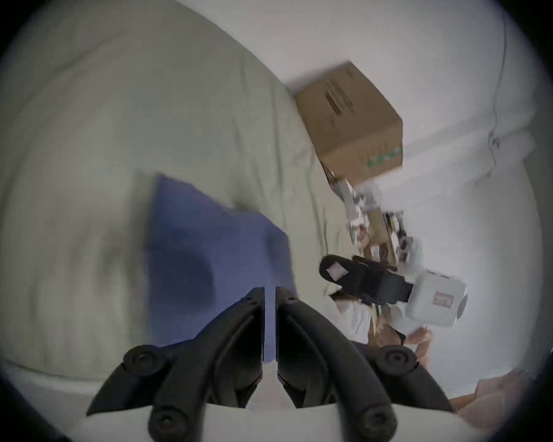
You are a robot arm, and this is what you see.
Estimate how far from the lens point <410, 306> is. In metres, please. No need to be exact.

0.17 m

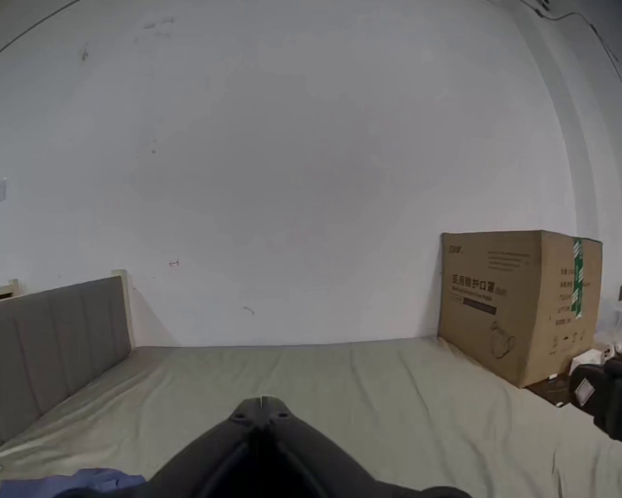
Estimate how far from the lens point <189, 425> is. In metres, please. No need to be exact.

0.51 m

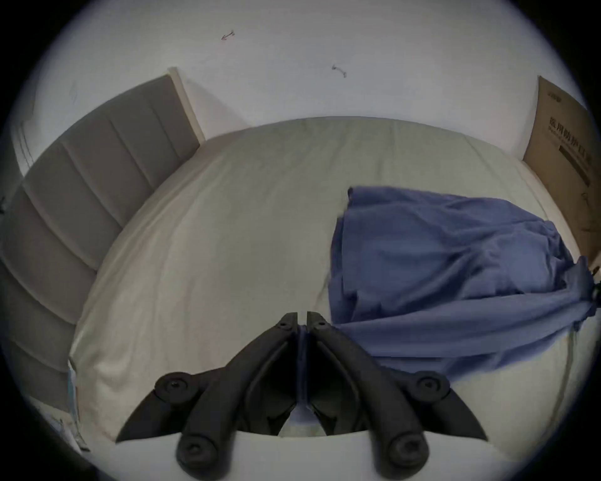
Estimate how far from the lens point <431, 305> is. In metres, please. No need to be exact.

0.13 m

